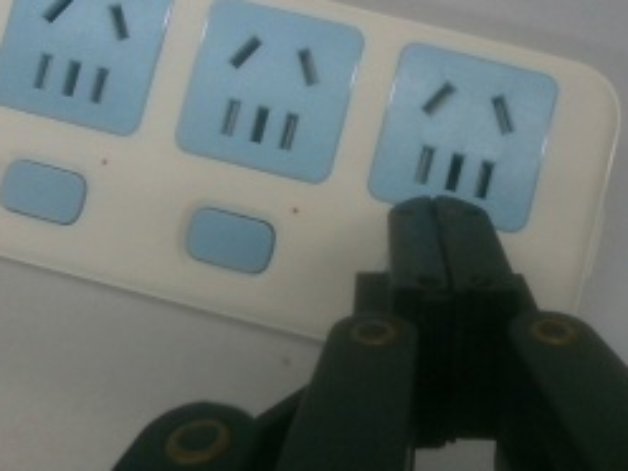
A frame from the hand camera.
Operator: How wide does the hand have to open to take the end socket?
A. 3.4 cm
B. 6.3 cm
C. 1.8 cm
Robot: A
